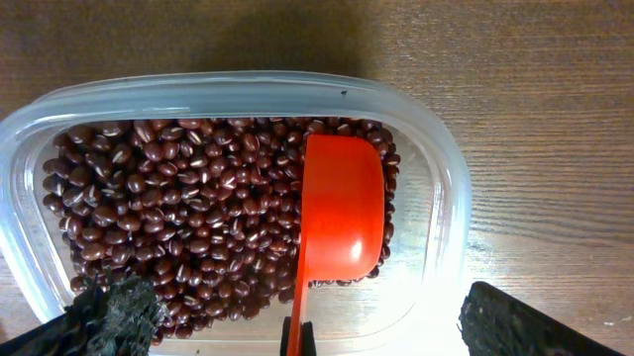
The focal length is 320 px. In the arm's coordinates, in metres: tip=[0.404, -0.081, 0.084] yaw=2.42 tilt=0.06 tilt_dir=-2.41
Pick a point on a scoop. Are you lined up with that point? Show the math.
Scoop: pixel (342, 191)
Going straight down, the gripper lands at: (313, 258)
Offset right in the picture ≈ 0.010 m
Offset up in the picture ≈ 0.022 m
Picture right, in the arm's axes = (cos(yaw), sin(yaw)) = (cos(2.42), sin(2.42)) = (-0.751, 0.661)
Picture up, in the arm's axes = (-sin(yaw), cos(yaw)) = (-0.661, -0.751)
Move = offset right × picture right + offset up × picture up = 0.010 × (-0.751, 0.661) + 0.022 × (-0.661, -0.751) = (-0.022, -0.010) m
Goal = tip + move = (0.404, -0.081) + (-0.022, -0.010) = (0.382, -0.091) m
Distance to move = √((-0.022)² + (-0.010)²) = 0.024 m
Lined up (within 0.02 m)? 0.024 ≥ 0.02, so no
